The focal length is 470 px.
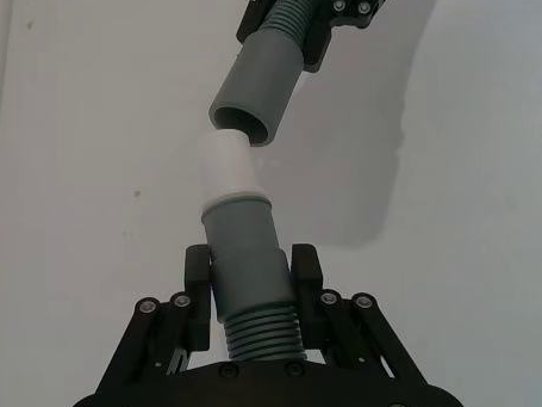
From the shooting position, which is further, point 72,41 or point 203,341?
point 72,41

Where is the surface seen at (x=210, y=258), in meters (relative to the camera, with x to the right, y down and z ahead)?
(-0.021, 0.019, 0.162)

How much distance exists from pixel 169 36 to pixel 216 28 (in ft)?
0.153

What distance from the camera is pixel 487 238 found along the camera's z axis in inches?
10.39

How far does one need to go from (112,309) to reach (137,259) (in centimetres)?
3.7

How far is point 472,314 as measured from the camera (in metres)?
0.248

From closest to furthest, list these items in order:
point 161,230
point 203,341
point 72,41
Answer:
point 203,341
point 161,230
point 72,41

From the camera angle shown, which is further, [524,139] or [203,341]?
[524,139]

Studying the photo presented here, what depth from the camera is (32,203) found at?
14.84 inches

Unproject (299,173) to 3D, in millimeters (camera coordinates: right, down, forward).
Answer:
(18, -20, 311)

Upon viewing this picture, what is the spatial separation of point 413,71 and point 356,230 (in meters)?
0.115

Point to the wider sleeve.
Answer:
[259,97]

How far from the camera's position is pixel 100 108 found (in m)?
0.404

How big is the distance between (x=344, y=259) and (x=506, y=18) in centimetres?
18.4

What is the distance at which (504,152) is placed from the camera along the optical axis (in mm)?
279

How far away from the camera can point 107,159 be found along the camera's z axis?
37.3 cm

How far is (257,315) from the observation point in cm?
14.7

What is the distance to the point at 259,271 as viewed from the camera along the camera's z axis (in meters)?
0.152
